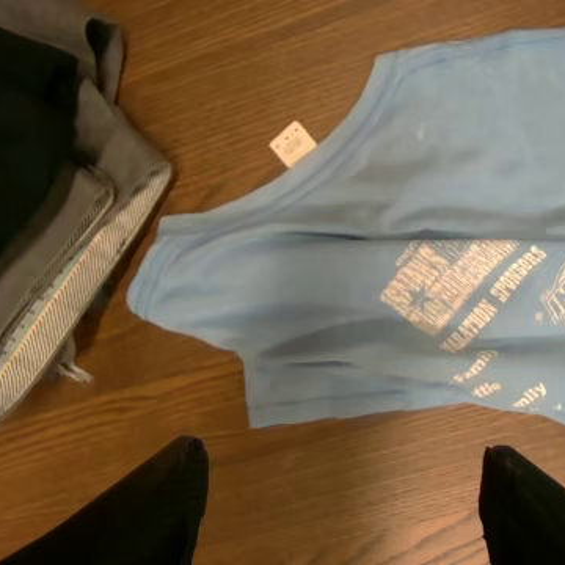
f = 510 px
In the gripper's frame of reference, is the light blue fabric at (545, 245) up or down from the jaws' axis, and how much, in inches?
The up/down offset of the light blue fabric at (545, 245) from the tool axis, in gripper coordinates, is 2.4 in down.

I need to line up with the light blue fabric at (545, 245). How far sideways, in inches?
5.5 in to the right or so.

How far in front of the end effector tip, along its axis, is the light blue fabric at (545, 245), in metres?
The light blue fabric at (545, 245) is 0.262 m ahead.

